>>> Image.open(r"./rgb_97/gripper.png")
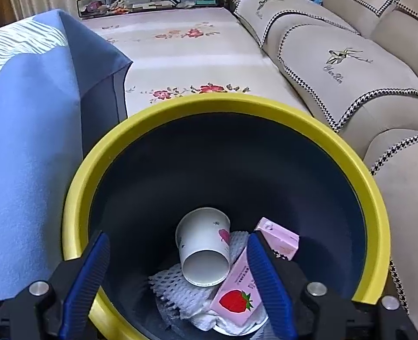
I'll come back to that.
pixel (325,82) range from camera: 0.823 m
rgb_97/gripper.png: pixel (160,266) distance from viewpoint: 0.324 m
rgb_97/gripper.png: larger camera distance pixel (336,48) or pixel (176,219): pixel (336,48)
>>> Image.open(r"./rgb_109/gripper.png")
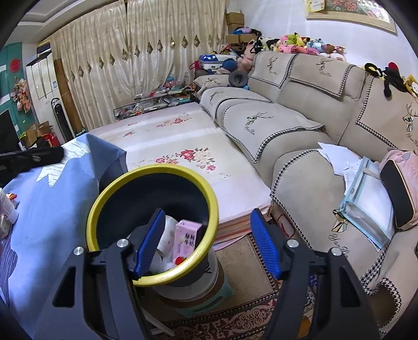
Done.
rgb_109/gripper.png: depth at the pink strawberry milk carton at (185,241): 0.322 m
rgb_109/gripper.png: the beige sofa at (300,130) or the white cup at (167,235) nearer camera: the white cup
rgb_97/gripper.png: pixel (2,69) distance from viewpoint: 0.192 m
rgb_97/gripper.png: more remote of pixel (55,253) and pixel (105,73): pixel (105,73)
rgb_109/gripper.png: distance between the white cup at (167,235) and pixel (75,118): 2.872 m
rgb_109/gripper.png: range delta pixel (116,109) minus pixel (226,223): 1.415 m
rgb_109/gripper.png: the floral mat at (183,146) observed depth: 1.285 m
